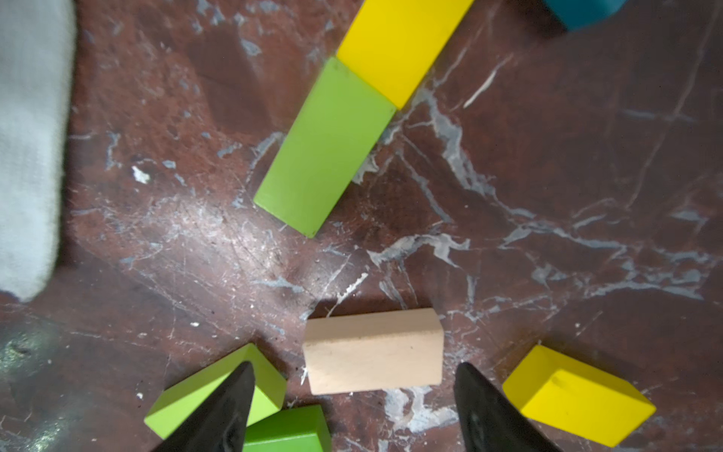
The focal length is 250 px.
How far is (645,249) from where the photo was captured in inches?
4.28

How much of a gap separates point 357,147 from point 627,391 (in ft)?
0.554

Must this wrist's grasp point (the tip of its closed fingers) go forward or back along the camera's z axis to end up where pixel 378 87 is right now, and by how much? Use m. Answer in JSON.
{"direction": "back", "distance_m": 0.020}

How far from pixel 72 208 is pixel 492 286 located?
177mm

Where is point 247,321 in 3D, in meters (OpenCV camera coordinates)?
(-0.050, 0.041, 0.119)

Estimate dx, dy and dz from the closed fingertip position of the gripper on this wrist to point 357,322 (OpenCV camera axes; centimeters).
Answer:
(0.1, -1.2, 1.5)

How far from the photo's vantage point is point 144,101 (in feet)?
0.288

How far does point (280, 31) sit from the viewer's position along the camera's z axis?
8.1cm

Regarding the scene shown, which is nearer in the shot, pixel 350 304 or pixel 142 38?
pixel 142 38

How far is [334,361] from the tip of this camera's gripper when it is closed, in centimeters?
1.6

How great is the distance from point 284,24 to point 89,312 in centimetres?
14.4

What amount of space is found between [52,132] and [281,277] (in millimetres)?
91

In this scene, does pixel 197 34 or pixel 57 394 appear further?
pixel 57 394

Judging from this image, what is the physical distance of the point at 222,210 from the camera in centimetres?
10.1

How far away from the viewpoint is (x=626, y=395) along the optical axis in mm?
119

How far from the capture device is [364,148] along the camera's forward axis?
81mm

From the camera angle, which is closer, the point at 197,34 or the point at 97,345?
the point at 197,34

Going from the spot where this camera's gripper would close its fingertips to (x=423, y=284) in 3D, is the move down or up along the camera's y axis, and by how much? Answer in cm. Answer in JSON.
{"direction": "up", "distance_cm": 2.6}

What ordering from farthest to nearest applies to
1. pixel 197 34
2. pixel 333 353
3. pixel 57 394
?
pixel 57 394 > pixel 333 353 > pixel 197 34

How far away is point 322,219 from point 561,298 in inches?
4.55

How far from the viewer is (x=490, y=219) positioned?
0.340 ft

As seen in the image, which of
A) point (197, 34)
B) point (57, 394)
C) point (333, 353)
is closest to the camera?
point (197, 34)

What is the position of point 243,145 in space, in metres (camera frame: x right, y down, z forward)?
(-0.040, -0.028, 0.093)

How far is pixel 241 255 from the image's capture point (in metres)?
0.108

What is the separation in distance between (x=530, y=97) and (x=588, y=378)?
0.121m

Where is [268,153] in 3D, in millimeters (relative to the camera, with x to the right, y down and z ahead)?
(-31, -25, 94)

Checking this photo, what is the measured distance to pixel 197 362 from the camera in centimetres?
12.8
